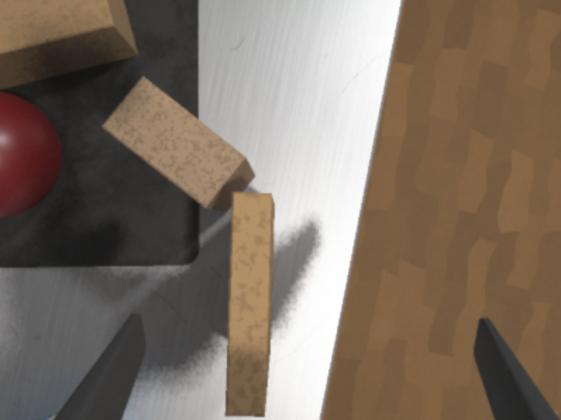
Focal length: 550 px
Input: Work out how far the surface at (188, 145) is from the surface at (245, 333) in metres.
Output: around 0.075 meters
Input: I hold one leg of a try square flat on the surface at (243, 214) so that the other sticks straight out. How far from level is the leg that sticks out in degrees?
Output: around 90°
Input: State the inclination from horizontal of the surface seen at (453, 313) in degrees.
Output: around 0°
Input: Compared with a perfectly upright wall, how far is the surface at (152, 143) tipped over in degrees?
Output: around 90°
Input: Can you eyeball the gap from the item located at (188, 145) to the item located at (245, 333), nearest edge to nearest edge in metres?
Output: around 0.006 meters
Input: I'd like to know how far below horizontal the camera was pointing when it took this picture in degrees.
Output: around 88°
